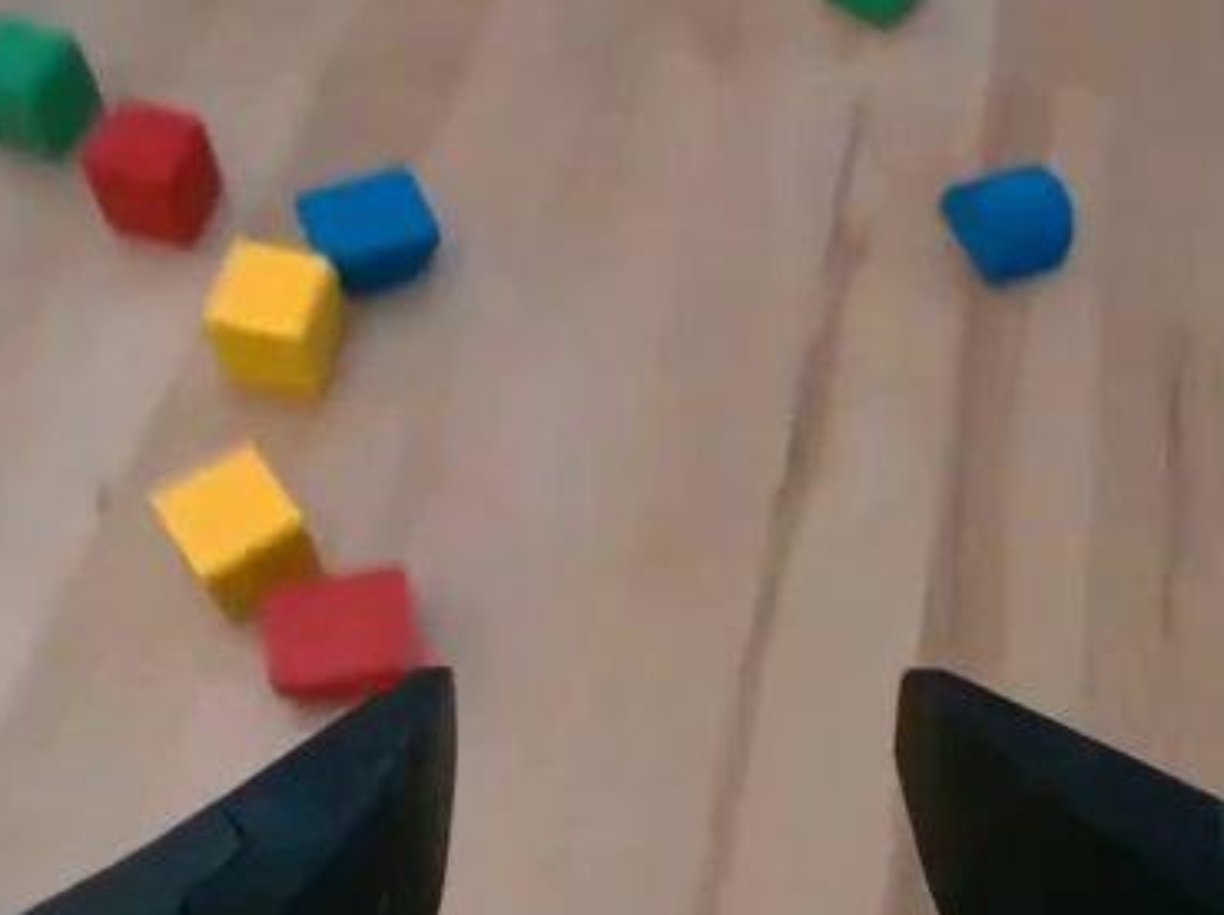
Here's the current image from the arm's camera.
Tell me the width of the blue cube at <369, 220> in the real world. In centimeters, please.
~3.7 cm
I'd like to know the width of the yellow cube at <237, 522>. In centimeters, please.
~2.9 cm
Estimate the true distance between the red block at <154, 180> and the blue cube at <369, 220>. In centimeters, please.
~6.5 cm
Find which of the red block at <154, 180> and the yellow cube at <237, 522> lies farther from the camera.
The red block
